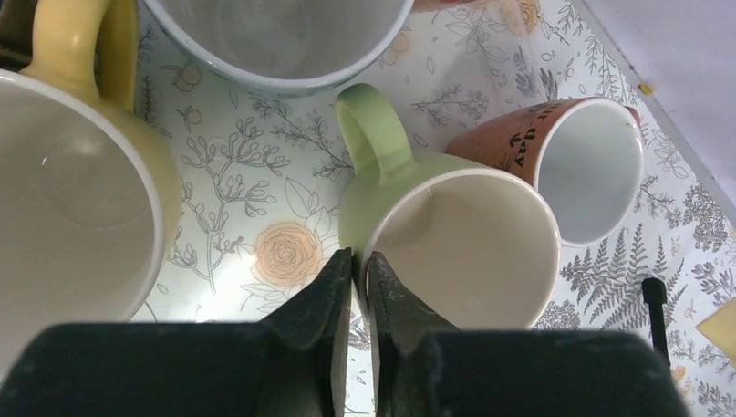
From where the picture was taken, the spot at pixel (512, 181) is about 13.4 cm away.
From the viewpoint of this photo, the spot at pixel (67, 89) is 10.0 cm away.
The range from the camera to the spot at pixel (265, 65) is 20.4 cm.
